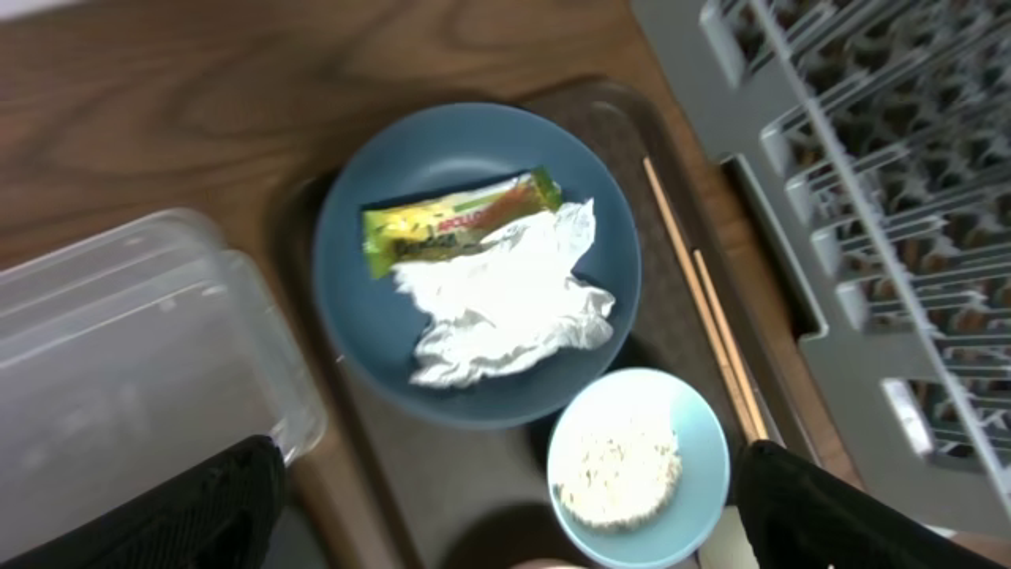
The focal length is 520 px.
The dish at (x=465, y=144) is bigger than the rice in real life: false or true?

True.

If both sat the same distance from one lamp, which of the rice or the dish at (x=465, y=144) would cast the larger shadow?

The dish.

